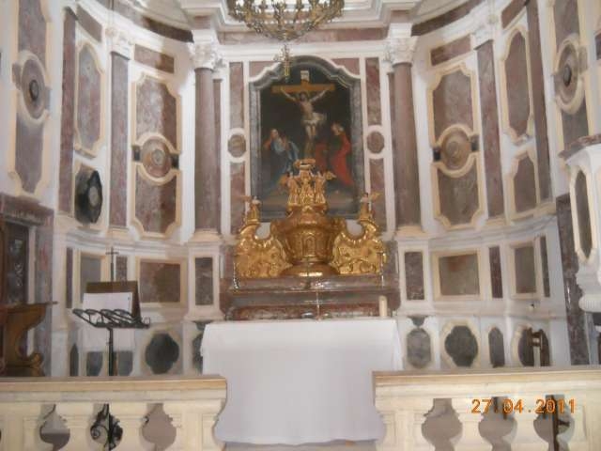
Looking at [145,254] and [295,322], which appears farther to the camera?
[145,254]

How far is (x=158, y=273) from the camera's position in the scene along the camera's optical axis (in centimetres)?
1048

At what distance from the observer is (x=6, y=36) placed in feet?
23.0

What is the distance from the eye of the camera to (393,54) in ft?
36.2

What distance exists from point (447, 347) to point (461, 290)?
37.4 inches

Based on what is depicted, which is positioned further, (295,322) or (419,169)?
(419,169)

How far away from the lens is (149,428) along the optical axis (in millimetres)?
6664

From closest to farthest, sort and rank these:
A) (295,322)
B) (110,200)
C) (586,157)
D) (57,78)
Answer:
(586,157) < (295,322) < (57,78) < (110,200)

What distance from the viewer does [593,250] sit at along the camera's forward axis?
4973mm

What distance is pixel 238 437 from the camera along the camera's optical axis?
18.6 ft

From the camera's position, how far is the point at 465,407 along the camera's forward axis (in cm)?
316

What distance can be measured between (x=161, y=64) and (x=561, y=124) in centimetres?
684

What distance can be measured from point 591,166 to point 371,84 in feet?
22.8

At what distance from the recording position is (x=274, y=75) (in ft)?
37.6

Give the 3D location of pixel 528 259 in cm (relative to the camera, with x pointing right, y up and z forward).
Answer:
(321, -48, 880)

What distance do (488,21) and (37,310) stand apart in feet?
26.2

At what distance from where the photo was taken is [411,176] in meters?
10.8

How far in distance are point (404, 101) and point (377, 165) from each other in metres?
1.23

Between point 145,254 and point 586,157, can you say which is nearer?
point 586,157

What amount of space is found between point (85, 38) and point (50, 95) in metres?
1.77

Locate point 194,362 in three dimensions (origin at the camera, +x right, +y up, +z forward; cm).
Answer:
(-173, -223, 1019)

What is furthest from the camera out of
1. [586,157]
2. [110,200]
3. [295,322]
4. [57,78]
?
[110,200]

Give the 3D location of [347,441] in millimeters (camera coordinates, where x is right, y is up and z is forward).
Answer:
(441, -2004, 5801)
